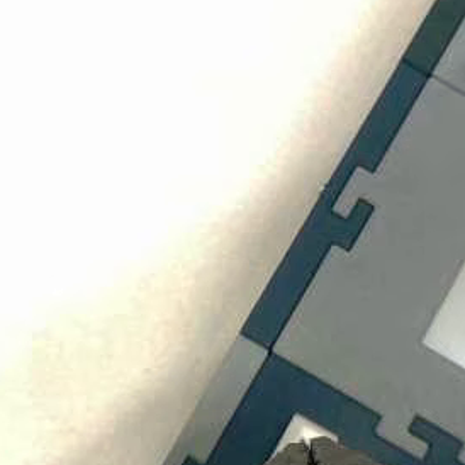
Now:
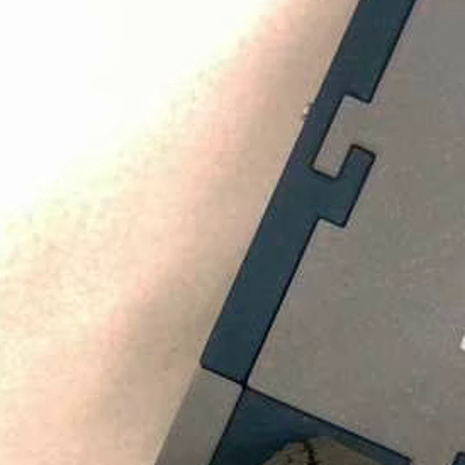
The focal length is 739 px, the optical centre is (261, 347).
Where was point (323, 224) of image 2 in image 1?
[335, 248]
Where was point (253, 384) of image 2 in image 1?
[276, 350]
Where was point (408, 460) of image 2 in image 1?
[379, 418]
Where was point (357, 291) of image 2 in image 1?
[354, 295]
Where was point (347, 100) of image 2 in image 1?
[358, 170]
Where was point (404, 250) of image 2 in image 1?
[388, 272]
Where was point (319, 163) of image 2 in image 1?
[336, 208]
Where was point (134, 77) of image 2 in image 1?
[217, 139]
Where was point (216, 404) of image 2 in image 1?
[248, 362]
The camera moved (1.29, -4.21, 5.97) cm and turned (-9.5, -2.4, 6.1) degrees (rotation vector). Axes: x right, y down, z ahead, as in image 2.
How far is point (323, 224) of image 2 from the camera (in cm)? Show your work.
In image 1: (335, 248)
Lens distortion: small
With the camera's turn undone = (335, 248) rotated by (9.5, 2.4, -6.1) degrees = (352, 109)
Parallax in y = 109 - 224 = -115 px
Pixels from centre = 109 - 347 = -238 px
Depth = (focal length * move down - pixels from centre * move ahead) / parallax = (739 * (-4.21) - (-238) * 5.97) / (-115) = (-3111.19 - (-1420.86)) / (-115) = -1690.33 / (-115) = 14.7 cm
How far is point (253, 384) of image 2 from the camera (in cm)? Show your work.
In image 1: (276, 350)
Lens distortion: small
With the camera's turn undone = (276, 350) rotated by (9.5, 2.4, -6.1) degrees = (301, 223)
Parallax in y = 223 - 384 = -161 px
Pixels from centre = 223 - 347 = -124 px
Depth = (focal length * move down - pixels from centre * move ahead) / parallax = (739 * (-4.21) - (-124) * 5.97) / (-161) = (-3111.19 - (-740.28)) / (-161) = -2370.91 / (-161) = 14.7 cm
